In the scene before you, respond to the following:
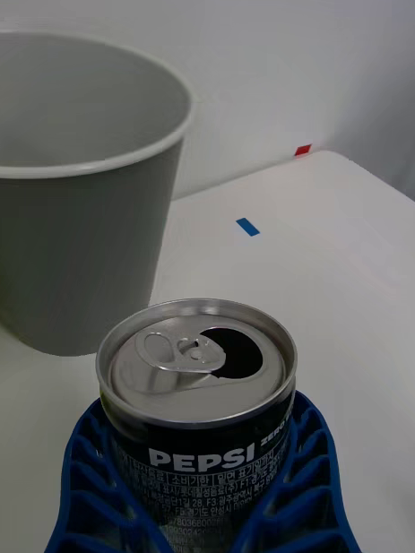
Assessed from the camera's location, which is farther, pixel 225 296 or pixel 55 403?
pixel 225 296

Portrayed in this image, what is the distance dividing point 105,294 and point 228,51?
0.34m

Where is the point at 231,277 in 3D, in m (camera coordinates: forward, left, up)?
(0.449, -0.031, -0.001)

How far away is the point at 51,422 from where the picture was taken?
304mm

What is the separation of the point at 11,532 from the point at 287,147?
639 mm

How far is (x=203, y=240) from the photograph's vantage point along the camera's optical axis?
0.49 metres

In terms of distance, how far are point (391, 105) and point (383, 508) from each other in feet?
2.56

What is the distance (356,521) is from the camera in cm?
29.0

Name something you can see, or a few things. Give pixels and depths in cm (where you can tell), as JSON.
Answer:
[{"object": "can", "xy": [202, 365]}, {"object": "gray bin", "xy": [70, 211], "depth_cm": 19.7}]

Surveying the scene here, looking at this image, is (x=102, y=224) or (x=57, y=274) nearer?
(x=102, y=224)

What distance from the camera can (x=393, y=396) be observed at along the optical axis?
373 mm

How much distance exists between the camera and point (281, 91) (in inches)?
20.86

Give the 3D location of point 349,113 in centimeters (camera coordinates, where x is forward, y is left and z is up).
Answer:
(68.6, -27.6, 31.9)

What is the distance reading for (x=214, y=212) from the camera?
52.8cm

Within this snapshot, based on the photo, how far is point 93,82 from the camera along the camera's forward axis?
31.2cm

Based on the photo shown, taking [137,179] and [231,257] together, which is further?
[231,257]

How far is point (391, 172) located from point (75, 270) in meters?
1.04

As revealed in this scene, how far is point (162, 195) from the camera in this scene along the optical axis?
9.96 inches
